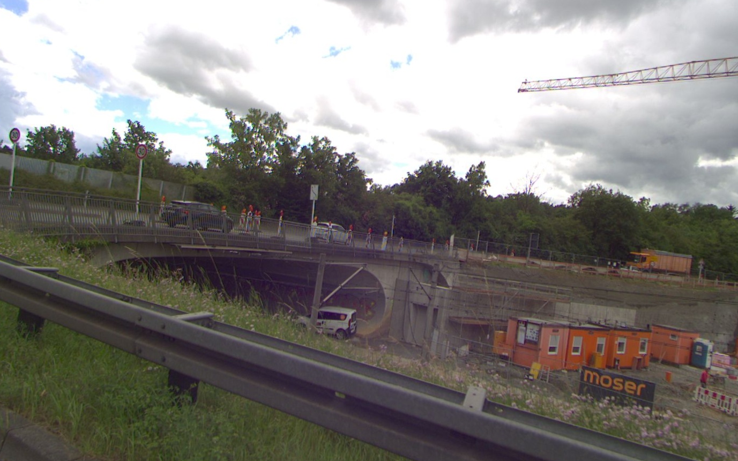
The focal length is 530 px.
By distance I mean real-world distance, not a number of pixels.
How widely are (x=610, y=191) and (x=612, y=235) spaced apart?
7.13 meters

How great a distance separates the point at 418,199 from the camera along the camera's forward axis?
6322 centimetres

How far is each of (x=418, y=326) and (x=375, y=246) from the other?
287 inches

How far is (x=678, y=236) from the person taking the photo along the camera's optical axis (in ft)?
259

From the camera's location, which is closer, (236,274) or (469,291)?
(469,291)

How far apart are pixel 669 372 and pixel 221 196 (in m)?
36.1

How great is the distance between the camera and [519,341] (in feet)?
109

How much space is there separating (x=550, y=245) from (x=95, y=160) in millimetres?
55427

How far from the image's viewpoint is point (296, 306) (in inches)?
1557

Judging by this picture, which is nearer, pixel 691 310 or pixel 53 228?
pixel 53 228

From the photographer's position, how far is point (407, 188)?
68.8 m

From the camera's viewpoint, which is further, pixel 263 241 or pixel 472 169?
pixel 472 169

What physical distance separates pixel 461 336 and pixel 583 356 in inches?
321

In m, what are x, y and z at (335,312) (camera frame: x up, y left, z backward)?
(-5.24, 2.26, -35.25)

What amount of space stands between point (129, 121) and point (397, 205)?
36.6 meters

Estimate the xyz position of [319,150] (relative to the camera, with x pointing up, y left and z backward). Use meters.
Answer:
(8.03, 5.17, -54.78)

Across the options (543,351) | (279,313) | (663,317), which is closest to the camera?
(543,351)

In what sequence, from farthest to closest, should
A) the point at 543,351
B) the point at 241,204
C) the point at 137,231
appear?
the point at 241,204, the point at 543,351, the point at 137,231

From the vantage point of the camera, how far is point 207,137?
47.2 meters

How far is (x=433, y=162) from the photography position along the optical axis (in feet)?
231

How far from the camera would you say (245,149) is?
49.1 metres

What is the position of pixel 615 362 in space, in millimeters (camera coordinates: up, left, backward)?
(-9154, -17791, -38252)

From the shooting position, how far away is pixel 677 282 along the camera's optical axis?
5912 cm
